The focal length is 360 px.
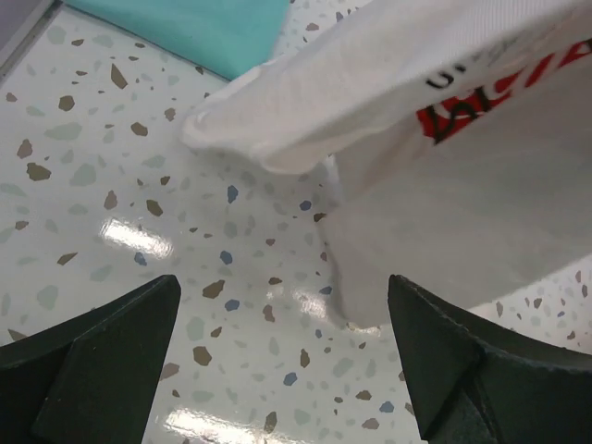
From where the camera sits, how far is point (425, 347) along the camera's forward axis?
0.347 ft

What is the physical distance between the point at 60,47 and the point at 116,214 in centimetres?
19.9

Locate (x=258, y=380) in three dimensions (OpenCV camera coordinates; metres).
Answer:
(-0.045, 0.161, 0.371)

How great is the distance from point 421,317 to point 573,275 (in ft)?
1.942

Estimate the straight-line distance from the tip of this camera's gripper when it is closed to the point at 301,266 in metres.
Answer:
0.270

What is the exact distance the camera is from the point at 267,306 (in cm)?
39.3

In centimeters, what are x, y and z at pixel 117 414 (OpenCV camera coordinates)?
(-5.1, 5.2, 9.9)

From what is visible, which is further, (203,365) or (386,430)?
(386,430)

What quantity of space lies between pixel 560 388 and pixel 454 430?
44mm

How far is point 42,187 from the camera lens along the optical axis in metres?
0.351

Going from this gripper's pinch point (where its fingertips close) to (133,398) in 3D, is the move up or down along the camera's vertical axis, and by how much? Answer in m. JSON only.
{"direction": "down", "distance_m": 0.028}

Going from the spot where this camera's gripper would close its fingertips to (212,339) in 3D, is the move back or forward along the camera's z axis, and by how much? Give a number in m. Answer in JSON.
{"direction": "forward", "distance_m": 0.219}

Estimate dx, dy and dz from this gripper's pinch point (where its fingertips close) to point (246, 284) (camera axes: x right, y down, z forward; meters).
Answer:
(-0.052, 0.040, 0.244)

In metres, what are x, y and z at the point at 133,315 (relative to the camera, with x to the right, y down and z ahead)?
(-0.051, 0.027, 0.108)

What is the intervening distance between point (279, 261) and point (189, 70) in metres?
0.254

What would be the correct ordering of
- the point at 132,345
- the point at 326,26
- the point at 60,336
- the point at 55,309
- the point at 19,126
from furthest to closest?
the point at 326,26 → the point at 19,126 → the point at 55,309 → the point at 132,345 → the point at 60,336

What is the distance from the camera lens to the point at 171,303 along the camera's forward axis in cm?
14.0

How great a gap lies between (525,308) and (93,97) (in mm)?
616

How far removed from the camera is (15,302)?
32.2cm

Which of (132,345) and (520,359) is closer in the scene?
(520,359)

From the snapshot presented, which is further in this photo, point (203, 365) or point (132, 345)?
point (203, 365)

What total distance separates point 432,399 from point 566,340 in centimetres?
55.6

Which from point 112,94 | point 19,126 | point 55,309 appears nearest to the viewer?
point 55,309

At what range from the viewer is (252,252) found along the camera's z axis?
40.3cm

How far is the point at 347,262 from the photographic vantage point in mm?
399

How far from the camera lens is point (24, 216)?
0.340 metres

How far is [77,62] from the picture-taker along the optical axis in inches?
15.45
